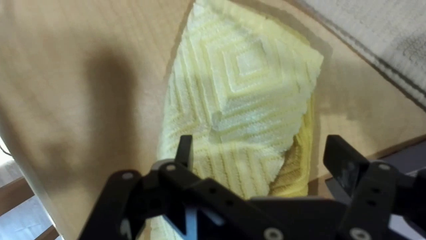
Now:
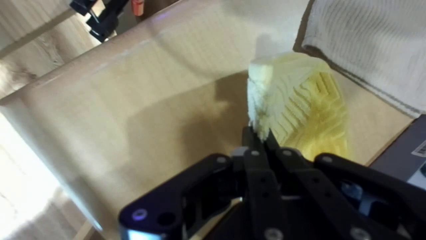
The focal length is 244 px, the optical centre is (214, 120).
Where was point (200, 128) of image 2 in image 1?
[106, 64]
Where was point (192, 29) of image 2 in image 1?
out of view
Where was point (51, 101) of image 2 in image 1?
out of view
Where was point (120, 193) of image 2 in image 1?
[22, 114]
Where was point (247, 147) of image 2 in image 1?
on the gripper
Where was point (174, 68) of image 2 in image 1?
out of view
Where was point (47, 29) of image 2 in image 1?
out of view
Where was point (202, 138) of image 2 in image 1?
[108, 77]
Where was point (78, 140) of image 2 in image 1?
out of view
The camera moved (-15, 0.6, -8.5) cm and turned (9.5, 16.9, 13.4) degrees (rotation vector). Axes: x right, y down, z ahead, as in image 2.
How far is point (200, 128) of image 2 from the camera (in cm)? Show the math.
Same point in image 1: (106, 64)
Lens distortion: small
Without the rotation = (106, 64) rotated by (-9.5, -16.9, -13.4) degrees = (-1, 139)
Disparity in x = -1 - 200 = -201 px
Pixels from centre = -1 - 214 = -215 px
Depth = (focal length * move right - pixels from centre * move ahead) / disparity = (244 * (-15) - (-215) * (-8.5)) / (-201) = (-3660 - 1827.5) / (-201) = -5487.5 / (-201) = 27.3 cm
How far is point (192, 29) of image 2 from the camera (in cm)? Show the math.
Same point in image 1: out of view, so can't triangulate
Depth by eye: about 26.2 cm
